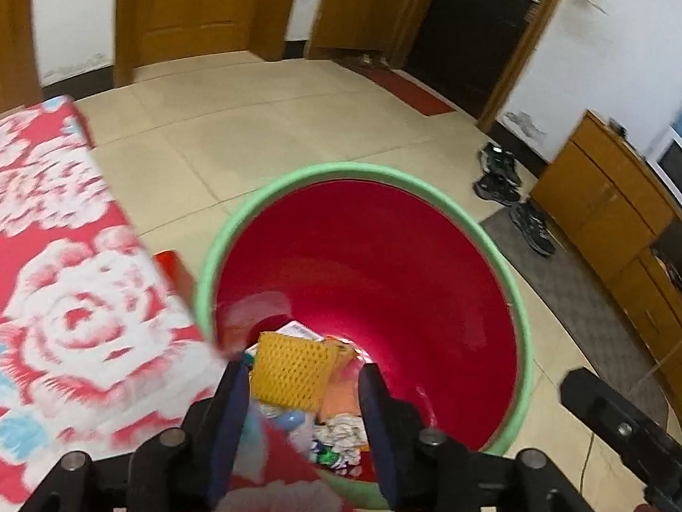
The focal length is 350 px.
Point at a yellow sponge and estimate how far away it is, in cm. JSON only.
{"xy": [291, 369], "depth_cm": 35.8}
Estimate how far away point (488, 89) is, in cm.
180.3
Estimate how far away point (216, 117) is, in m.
1.231
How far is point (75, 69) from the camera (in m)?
1.039
